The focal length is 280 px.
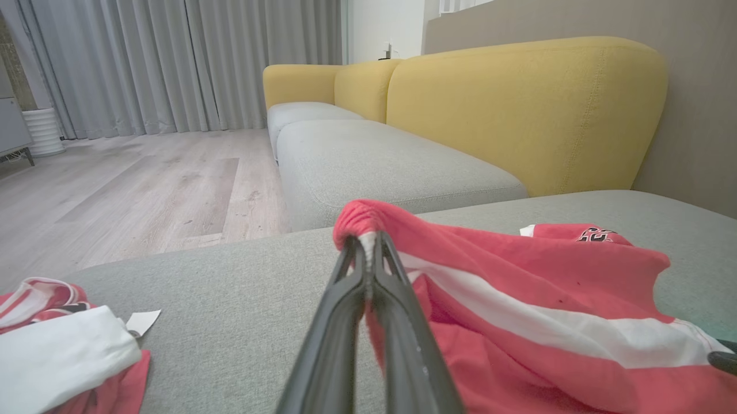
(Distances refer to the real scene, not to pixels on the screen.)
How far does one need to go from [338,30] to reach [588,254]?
3867 mm

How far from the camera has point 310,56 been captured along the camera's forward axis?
3301 mm

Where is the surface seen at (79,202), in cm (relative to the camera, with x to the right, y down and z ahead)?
(-149.4, -8.9, 138.7)

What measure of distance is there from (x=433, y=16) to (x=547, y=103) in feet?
4.392

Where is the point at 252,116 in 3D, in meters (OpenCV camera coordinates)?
(-1.392, -1.237, 3.347)

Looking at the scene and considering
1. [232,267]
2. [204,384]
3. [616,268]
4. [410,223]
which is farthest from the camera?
[232,267]

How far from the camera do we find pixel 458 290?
118 mm

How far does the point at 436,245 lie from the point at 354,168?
1.964 feet

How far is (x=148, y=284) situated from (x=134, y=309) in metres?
0.040

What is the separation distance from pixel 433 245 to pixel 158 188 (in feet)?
6.252

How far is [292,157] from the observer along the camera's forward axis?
92.3 cm

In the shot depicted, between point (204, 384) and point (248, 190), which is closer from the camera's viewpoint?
point (204, 384)

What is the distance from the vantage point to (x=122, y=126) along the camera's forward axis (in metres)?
2.929

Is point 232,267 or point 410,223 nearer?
point 410,223

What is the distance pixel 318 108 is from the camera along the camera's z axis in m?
2.031

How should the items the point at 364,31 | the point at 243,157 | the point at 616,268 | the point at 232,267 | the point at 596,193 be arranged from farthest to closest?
the point at 364,31 → the point at 243,157 → the point at 596,193 → the point at 232,267 → the point at 616,268

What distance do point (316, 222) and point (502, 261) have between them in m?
0.462

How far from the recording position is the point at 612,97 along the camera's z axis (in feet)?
1.978

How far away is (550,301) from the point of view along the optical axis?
15.9cm

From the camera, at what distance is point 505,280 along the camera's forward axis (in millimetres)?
147

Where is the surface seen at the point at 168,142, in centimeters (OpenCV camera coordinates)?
(-192.6, -73.7, 265.2)

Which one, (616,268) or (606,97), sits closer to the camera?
(616,268)

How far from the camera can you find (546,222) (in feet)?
1.304
